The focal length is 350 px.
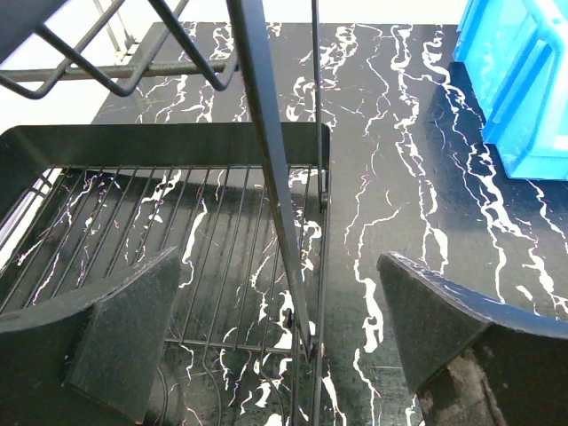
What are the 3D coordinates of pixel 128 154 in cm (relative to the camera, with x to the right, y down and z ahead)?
(-13.9, -5.4, 30.6)

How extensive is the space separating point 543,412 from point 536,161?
0.257 m

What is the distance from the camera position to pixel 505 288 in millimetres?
245

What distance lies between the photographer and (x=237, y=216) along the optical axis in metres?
0.291

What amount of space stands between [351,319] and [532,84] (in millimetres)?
223

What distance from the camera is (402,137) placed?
1.106 ft

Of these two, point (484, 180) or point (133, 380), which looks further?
point (484, 180)

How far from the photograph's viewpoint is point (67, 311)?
76 mm

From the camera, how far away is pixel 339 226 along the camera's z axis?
0.921 feet

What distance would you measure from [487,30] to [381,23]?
16.2cm

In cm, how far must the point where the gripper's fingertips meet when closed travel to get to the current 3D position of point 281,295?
10.7

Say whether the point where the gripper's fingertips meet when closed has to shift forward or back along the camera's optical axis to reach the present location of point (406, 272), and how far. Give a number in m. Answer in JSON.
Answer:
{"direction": "back", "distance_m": 0.028}

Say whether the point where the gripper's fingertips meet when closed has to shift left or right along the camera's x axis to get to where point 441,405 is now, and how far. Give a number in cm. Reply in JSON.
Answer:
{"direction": "right", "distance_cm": 4.5}

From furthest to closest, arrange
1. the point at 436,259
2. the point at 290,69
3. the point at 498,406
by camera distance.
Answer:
the point at 290,69, the point at 436,259, the point at 498,406

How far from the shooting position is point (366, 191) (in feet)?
0.987

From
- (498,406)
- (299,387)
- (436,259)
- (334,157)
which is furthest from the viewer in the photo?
(334,157)

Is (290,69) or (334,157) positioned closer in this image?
(334,157)

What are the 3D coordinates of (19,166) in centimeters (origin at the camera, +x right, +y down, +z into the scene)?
(-23.2, -4.4, 30.0)

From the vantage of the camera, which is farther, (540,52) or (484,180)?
(484,180)

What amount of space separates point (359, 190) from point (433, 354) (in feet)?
0.696

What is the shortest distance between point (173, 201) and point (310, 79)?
21.3 cm

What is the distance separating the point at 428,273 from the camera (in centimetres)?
11.7

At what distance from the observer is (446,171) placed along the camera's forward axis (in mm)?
309

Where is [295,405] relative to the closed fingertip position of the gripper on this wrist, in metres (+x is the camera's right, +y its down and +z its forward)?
(0.008, 0.095, 0.059)

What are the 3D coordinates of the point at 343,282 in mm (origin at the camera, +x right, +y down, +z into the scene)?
(42, 49, 253)

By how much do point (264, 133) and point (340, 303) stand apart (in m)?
0.204

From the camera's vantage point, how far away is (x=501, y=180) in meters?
0.301
